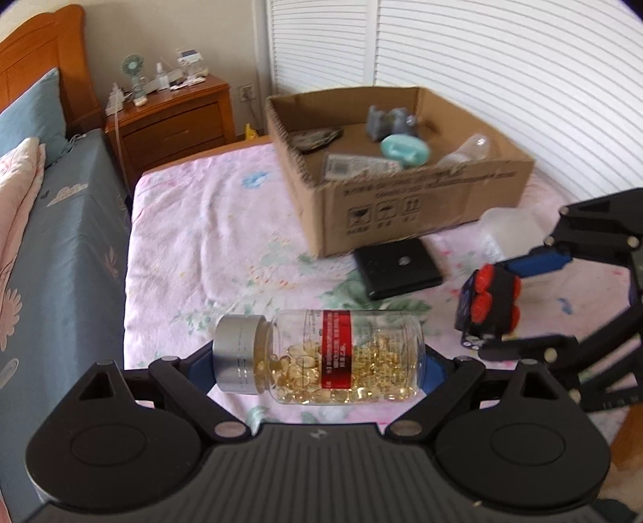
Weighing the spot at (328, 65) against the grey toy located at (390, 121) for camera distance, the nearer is the grey toy located at (390, 121).
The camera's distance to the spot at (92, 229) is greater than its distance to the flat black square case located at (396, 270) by 25.4 centimetres.
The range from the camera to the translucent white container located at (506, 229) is 22.4 centimetres.
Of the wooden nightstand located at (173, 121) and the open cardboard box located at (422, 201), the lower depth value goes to the open cardboard box.
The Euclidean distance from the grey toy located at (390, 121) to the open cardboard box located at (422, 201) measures 18.2 centimetres.
